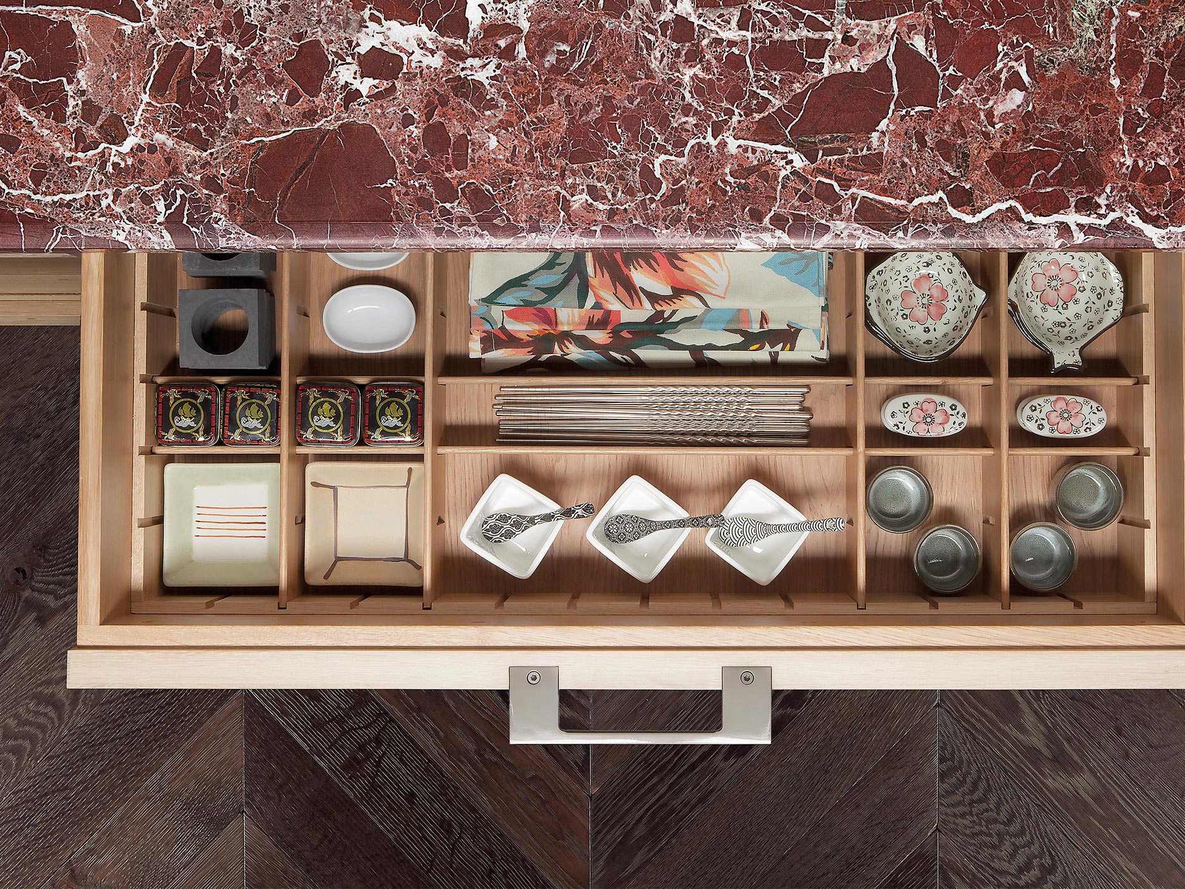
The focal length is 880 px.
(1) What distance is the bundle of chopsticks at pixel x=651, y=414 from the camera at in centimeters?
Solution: 64.6 cm
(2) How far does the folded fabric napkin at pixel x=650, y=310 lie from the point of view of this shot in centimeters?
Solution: 63.3 cm
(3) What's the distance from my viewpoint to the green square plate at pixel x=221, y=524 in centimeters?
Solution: 66.0 cm
